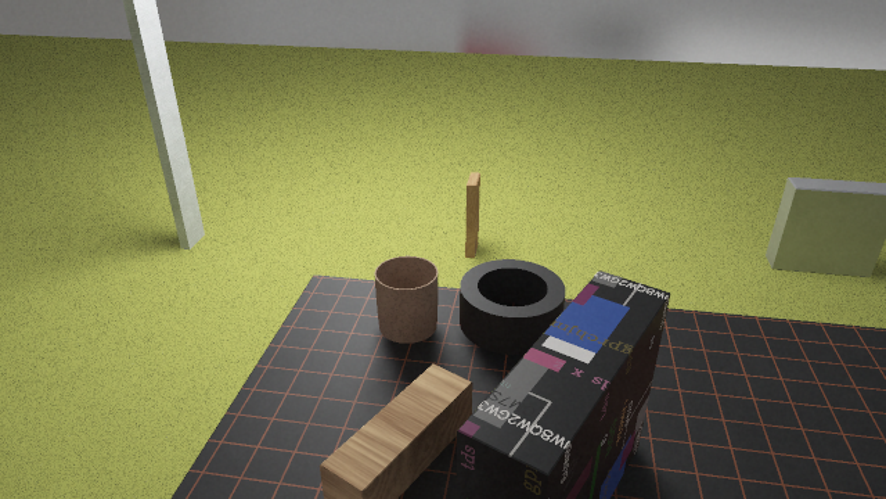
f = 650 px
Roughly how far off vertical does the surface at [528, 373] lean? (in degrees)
90 deg.

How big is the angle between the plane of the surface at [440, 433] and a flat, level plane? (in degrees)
90 deg.

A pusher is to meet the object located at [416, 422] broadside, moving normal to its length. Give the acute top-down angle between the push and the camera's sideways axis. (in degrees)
36 deg.

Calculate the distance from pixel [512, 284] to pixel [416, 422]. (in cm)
25.9 cm.

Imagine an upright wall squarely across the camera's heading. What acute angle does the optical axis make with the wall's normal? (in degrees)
30 deg.

